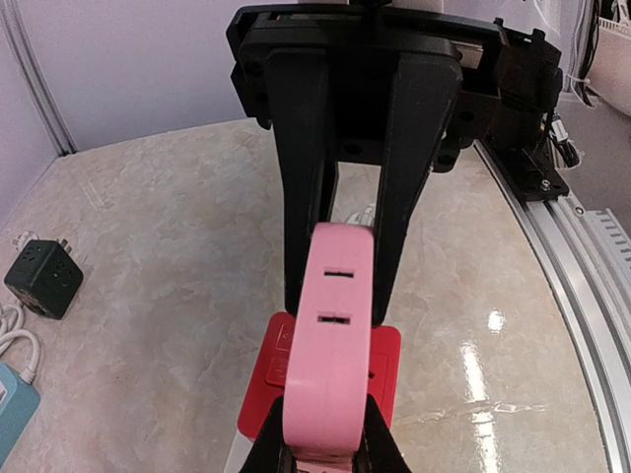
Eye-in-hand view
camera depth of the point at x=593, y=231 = 27cm
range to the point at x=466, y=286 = 26cm
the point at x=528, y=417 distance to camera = 18cm
